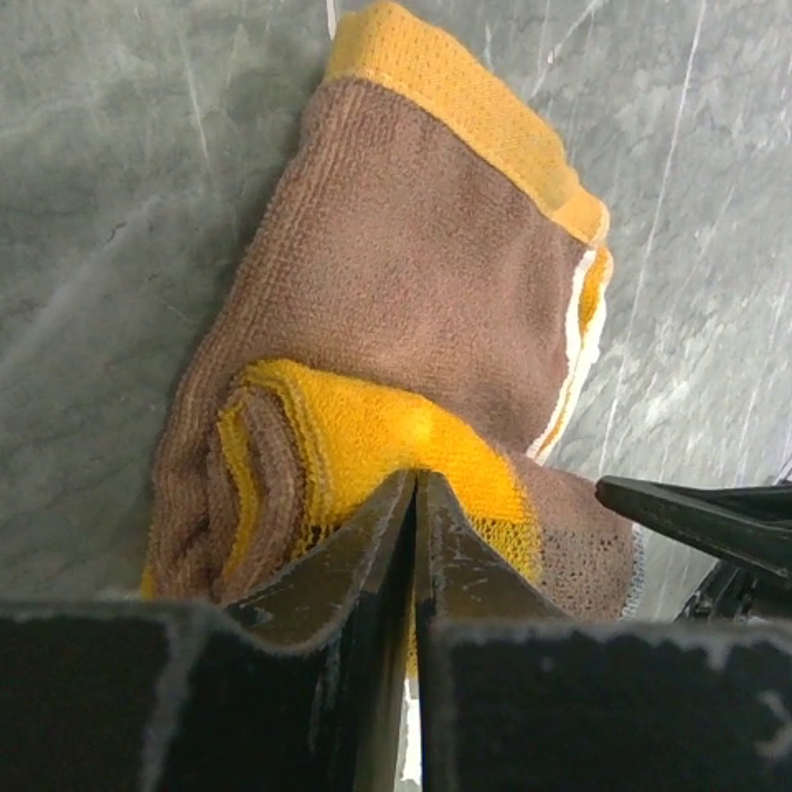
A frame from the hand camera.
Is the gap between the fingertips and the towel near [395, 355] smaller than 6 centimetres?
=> Yes
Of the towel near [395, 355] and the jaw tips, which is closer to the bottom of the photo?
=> The jaw tips
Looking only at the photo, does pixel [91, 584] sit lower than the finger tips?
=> Yes
